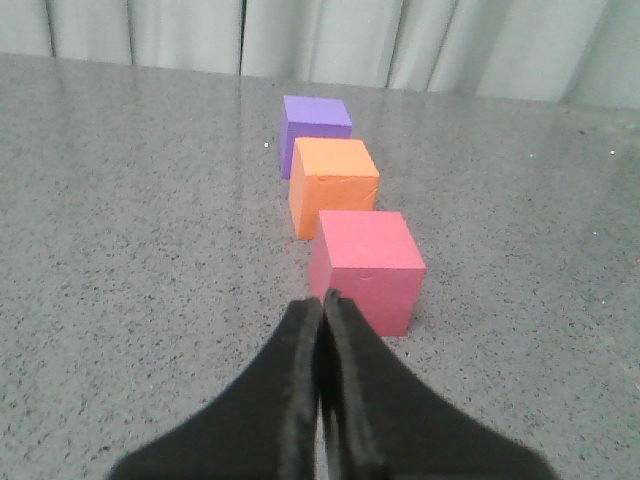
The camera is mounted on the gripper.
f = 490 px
What's the z-distance of the spot at pixel [105, 347] from the camera? Reply in plain English.
Answer:
Roughly 12 inches from the viewpoint.
which of the spot at pixel [174, 270] and the spot at pixel [357, 419] does the camera see from farther away
Reply in plain English.
Answer:
Probably the spot at pixel [174, 270].
In terms of distance from the camera, by what margin does the spot at pixel [10, 248] exceed the spot at pixel [333, 420]? Reply in plain English.
Answer:
By about 10 inches.
Tell me the distance from the viewpoint to the spot at pixel [440, 328]. Reply in plain English.
Answer:
Maybe 14 inches.
